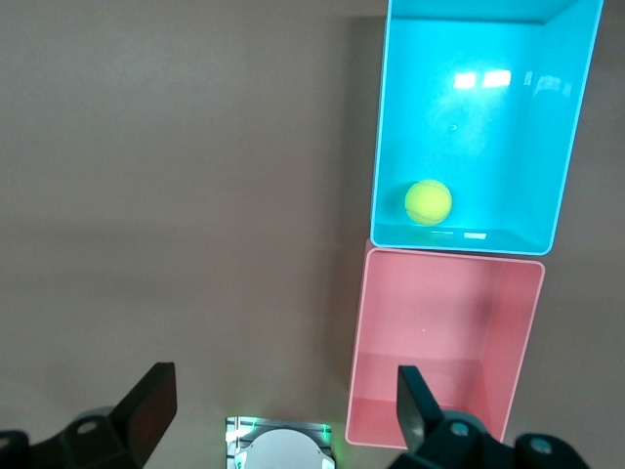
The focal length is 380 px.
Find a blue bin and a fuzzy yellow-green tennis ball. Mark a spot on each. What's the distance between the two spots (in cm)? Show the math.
Blue bin: pixel (484, 75), depth ~ 54.1 cm
Fuzzy yellow-green tennis ball: pixel (428, 197), depth ~ 52.8 cm
Gap in the image plane ~ 19.8 cm
Depth gap = 54.1 - 52.8 = 1.3 cm
Straight-line distance = sqrt(gap in the image plane**2 + depth gap**2) = sqrt(19.8**2 + 1.3**2) = 19.8 cm
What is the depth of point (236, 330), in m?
0.658
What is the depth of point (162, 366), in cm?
14.3
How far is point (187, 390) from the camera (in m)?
0.694
